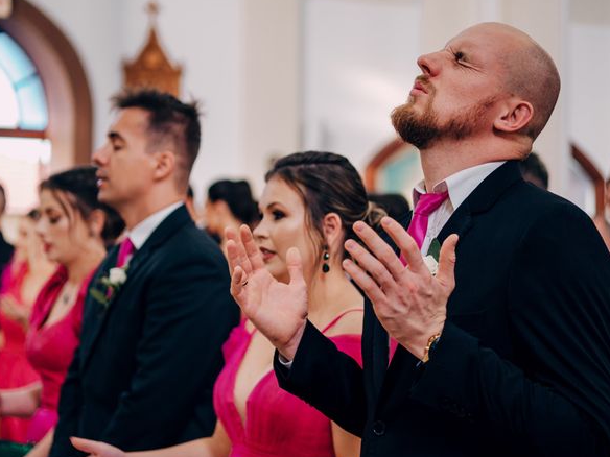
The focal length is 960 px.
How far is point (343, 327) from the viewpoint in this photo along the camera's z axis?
265 cm

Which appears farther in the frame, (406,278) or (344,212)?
(344,212)

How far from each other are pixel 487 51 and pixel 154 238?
5.67 feet

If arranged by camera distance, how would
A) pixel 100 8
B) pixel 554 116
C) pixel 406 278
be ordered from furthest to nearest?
pixel 100 8
pixel 554 116
pixel 406 278

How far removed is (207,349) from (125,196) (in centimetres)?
69

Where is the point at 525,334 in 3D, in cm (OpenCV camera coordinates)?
(41, 20, 177)

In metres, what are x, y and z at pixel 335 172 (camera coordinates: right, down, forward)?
(0.09, -0.17, 2.93)

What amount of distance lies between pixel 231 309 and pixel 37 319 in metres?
1.38

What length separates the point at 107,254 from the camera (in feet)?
13.6

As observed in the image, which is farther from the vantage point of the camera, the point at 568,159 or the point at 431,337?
the point at 568,159

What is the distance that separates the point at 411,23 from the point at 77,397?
822cm

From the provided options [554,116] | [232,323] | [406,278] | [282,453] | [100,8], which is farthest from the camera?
[100,8]

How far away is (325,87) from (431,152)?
28.5 feet

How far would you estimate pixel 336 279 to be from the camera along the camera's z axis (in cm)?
284

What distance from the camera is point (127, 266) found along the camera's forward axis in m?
3.44

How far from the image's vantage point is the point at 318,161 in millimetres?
2930

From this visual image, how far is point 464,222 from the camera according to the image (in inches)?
76.0

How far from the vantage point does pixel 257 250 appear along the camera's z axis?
80.2 inches

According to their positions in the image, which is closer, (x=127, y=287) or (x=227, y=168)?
(x=127, y=287)

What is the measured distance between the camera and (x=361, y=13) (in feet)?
35.3

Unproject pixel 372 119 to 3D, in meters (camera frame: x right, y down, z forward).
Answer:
(0.77, -1.25, 11.02)

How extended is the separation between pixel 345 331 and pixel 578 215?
0.95 metres

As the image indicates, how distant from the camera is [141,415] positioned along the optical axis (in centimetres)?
316
